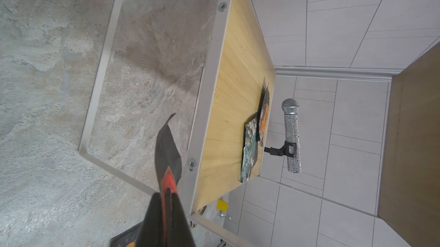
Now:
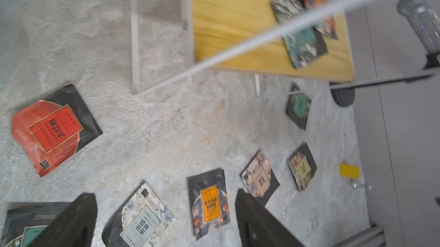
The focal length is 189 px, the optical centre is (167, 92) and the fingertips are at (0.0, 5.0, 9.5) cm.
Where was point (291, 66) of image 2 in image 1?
[240, 181]
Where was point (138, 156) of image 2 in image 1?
[64, 228]
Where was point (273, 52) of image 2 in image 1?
[235, 172]
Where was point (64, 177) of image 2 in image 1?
out of view
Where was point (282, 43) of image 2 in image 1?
[241, 160]
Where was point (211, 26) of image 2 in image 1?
[211, 165]
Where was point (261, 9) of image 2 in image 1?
[239, 133]
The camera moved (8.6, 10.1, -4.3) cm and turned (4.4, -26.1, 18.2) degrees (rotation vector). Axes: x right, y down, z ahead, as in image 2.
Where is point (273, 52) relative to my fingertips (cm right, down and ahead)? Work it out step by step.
Same point in image 1: (235, 172)
Lens distortion: small
Without the rotation = (235, 172) rotated by (-4.4, 26.1, -18.2) degrees = (407, 172)
Parallax in x = 407 − 273 = 134 px
Pixels from centre = 407 − 167 = 240 px
Depth = (focal length × move right − pixels from centre × move ahead) / parallax = (189 × 8.6 − 240 × (-4.3)) / 134 = (1625.4 − (-1032)) / 134 = 2657.4 / 134 = 19.8 cm
Right of the camera ≈ 11.2 cm
Down from the camera ≈ -4.0 cm
From the fingertips = (right, down, depth) − fingertips = (11.2, -4.0, 19.8) − (0.0, 5.0, 9.5) = (11.2, -9.0, 10.3) cm
Is that point where the fingertips would close? no
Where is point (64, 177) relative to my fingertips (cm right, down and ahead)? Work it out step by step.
Same point in image 1: out of view, so can't triangulate
Depth by eye ≈ 24.3 cm
Right of the camera ≈ -13.2 cm
Down from the camera ≈ 10.2 cm
From the fingertips = (right, down, depth) − fingertips = (-13.2, 10.2, 24.3) − (0.0, 5.0, 9.5) = (-13.2, 5.2, 14.8) cm
Is that point where the fingertips would close? no
